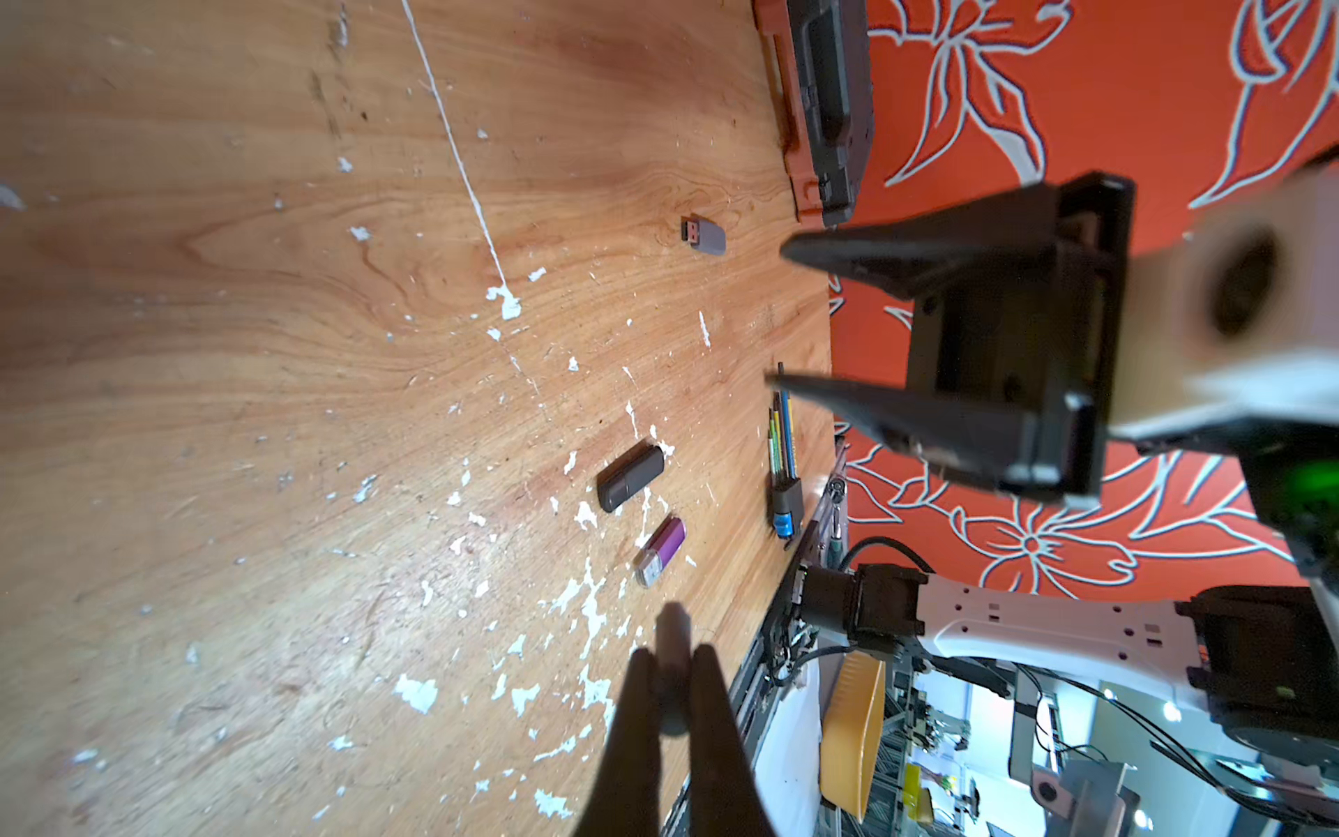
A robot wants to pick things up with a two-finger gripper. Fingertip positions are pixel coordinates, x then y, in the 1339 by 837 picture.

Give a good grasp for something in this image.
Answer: [[623, 443], [634, 507]]

